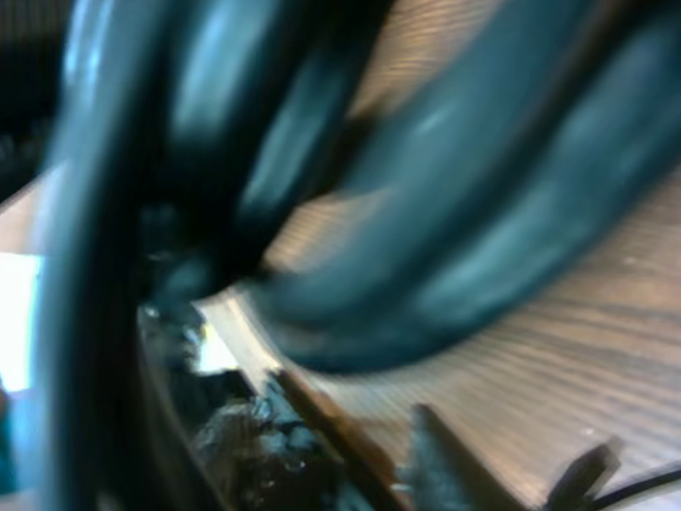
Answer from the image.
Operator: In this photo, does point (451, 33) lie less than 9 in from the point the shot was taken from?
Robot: No
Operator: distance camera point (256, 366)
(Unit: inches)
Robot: Its depth is about 22.6 in.
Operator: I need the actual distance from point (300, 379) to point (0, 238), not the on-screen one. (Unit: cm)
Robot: I get 54.3 cm.
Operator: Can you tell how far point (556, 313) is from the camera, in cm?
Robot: The depth is 24.2 cm.
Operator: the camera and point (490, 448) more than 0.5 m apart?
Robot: No
